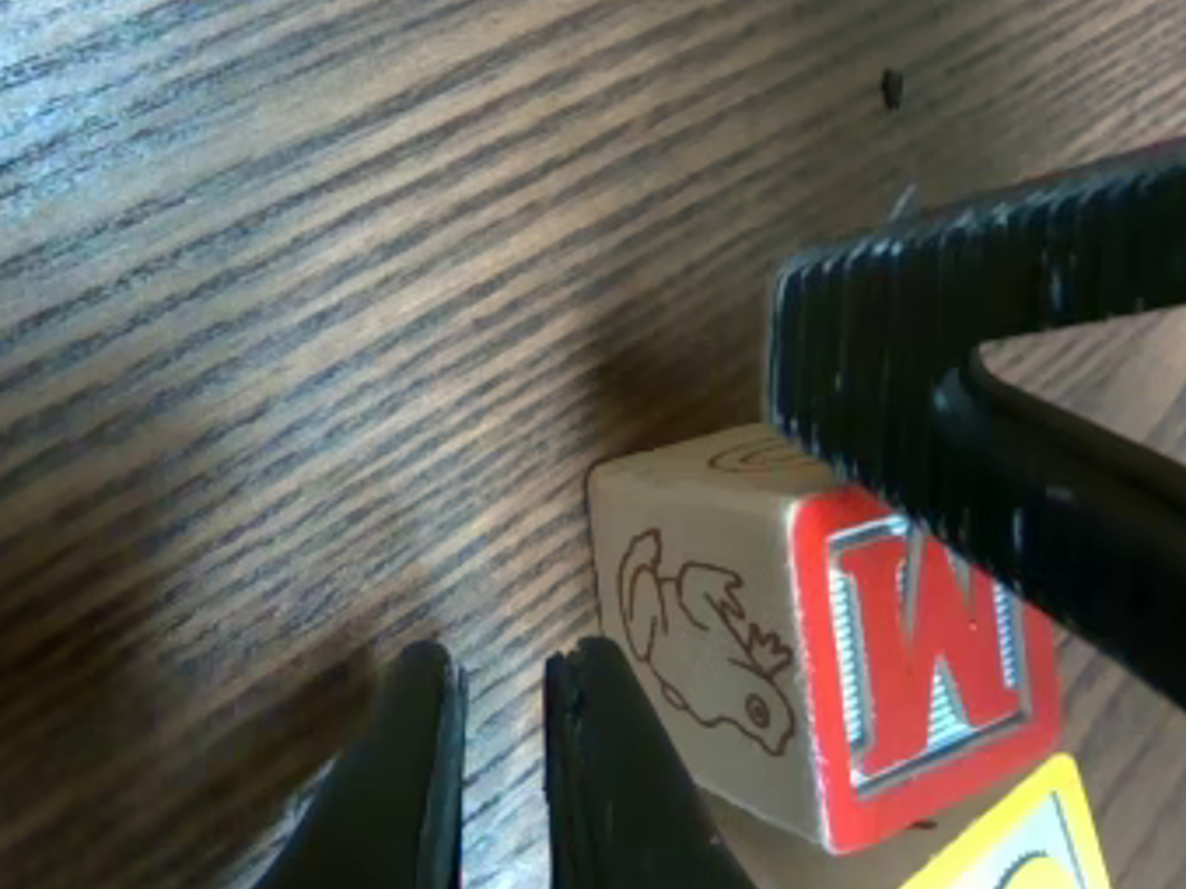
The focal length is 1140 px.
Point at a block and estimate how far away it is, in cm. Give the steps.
Location: (841, 659)
Opposite edges: (589, 503), (993, 786)
Apparent span = sqrt((993 - 589)**2 + (786 - 503)**2) = 493 px
Physical span ~ 4.5 cm
Distance = focal length * physical span / apparent span = 1140 * 4.5 / 493 = 10.4 cm
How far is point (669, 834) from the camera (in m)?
0.063
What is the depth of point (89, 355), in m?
0.096
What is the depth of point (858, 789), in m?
0.097
